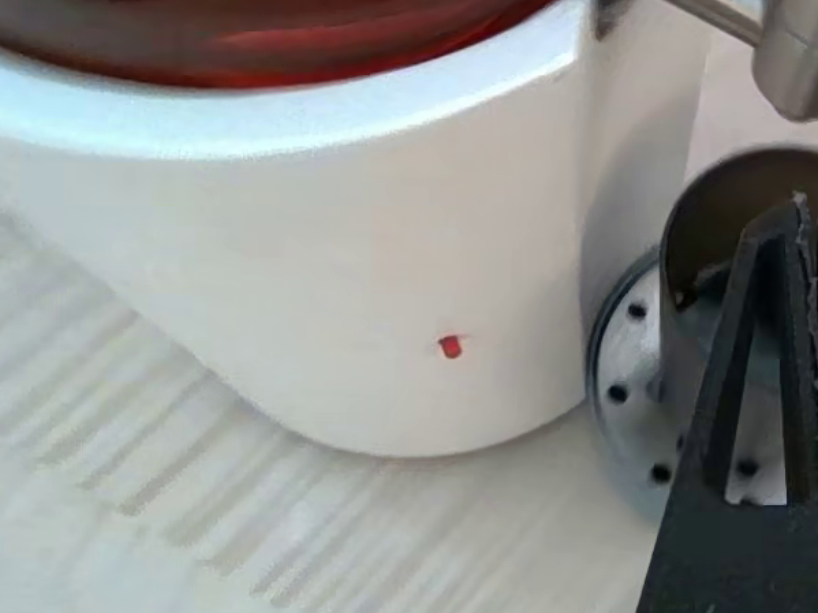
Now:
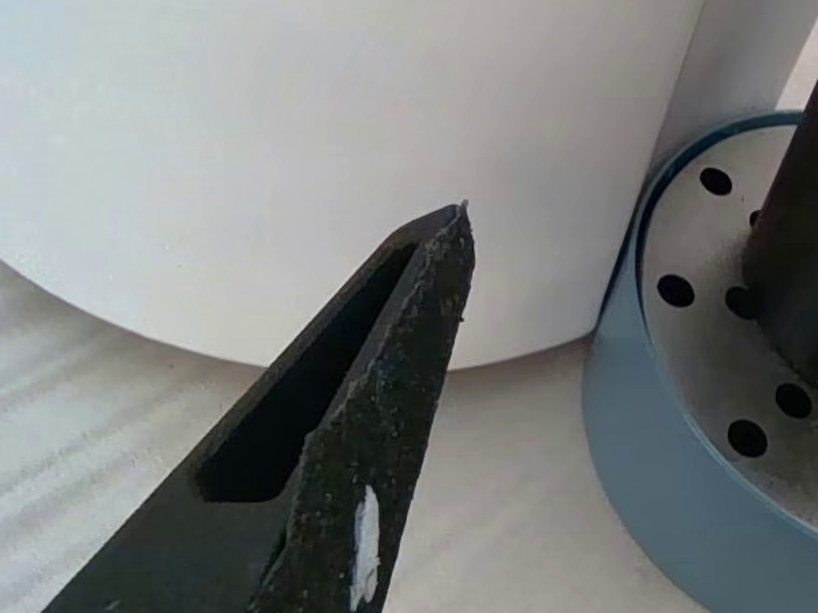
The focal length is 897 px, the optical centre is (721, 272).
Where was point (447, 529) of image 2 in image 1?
[529, 516]
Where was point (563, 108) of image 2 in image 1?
[529, 364]
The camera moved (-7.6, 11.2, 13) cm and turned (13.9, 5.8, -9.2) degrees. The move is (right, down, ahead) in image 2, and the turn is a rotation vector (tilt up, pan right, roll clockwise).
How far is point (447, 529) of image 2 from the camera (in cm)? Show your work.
Match in image 1: (529, 516)
Lens distortion: small
With the camera's turn undone = (529, 516) rotated by (-13.9, -5.8, 9.2) degrees = (346, 735)
Disparity in y = 735 - 529 = 206 px
Pixels from centre = 735 - 272 = 463 px
Depth = (focal length * move down - pixels from centre * move ahead) / disparity = (897 * 11.2 - 463 * 13) / 206 = (10046.4 - 6019) / 206 = 4027.4 / 206 = 19.6 cm
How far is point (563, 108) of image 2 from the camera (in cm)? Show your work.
Match in image 1: (529, 364)
Lens distortion: small
With the camera's turn undone = (529, 364) rotated by (-13.9, -5.8, 9.2) degrees = (387, 556)
Disparity in y = 556 - 108 = 448 px
Pixels from centre = 556 - 272 = 284 px
Depth = (focal length * move down - pixels from centre * move ahead) / disparity = (897 * 11.2 - 284 * 13) / 448 = (10046.4 - 3692) / 448 = 6354.4 / 448 = 14.2 cm
